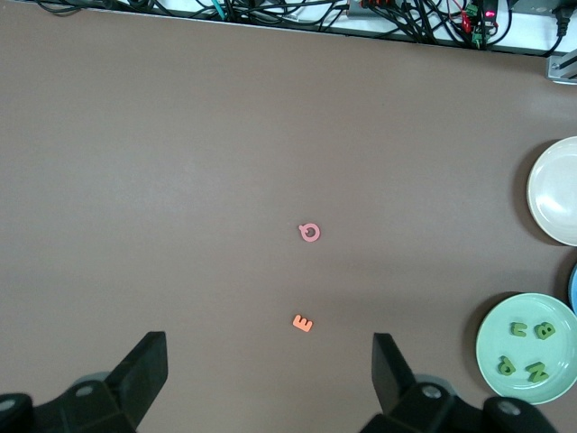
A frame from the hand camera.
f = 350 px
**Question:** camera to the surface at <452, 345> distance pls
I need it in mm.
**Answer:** I'd say 639 mm.

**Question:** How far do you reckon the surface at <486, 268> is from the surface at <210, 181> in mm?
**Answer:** Around 529 mm.

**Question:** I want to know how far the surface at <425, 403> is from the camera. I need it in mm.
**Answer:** I'd estimate 99 mm.

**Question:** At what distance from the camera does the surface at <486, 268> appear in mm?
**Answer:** Looks like 642 mm.

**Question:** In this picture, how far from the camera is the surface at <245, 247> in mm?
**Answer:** Somewhere near 626 mm.

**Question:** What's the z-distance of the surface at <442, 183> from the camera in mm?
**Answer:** Estimated at 640 mm.

